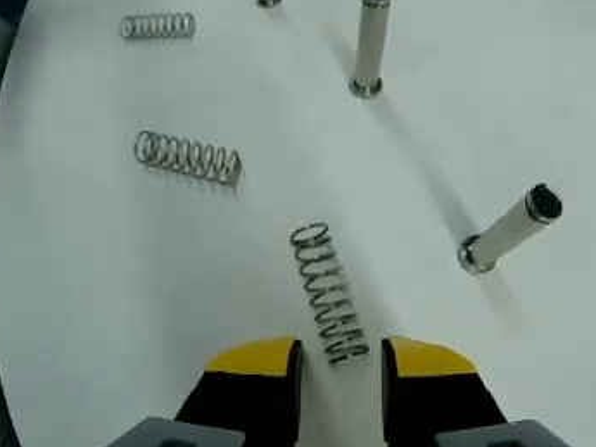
depth to the surface at x=589, y=384: 0.111 metres.
the surface at x=550, y=169 distance from viewpoint: 0.149 metres.
the surface at x=114, y=197 camera range: 0.160 metres.
camera range to the surface at x=189, y=347: 0.134 metres.
